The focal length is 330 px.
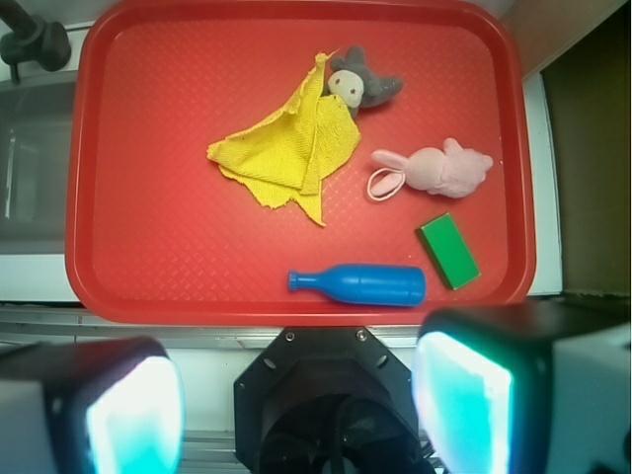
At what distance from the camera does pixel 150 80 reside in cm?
29.8

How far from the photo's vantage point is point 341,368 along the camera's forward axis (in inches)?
9.66

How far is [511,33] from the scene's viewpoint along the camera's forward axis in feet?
0.961

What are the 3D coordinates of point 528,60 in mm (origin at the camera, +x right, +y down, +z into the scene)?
(213, -169, 281)

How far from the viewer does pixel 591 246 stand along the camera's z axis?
27.3 cm

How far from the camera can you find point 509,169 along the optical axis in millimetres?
290

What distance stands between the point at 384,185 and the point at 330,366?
0.157 metres

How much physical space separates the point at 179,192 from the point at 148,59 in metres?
0.135

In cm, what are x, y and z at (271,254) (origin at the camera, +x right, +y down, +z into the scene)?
(-2.6, 1.1, 28.9)

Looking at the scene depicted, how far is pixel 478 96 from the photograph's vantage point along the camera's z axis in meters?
0.300

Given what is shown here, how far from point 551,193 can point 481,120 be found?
101 mm

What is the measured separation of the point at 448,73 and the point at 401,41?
5.5 centimetres

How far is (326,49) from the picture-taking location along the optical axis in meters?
0.302

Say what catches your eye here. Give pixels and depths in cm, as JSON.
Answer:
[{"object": "grey plush", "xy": [361, 84], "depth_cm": 26.0}]

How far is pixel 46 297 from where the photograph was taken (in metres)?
0.290
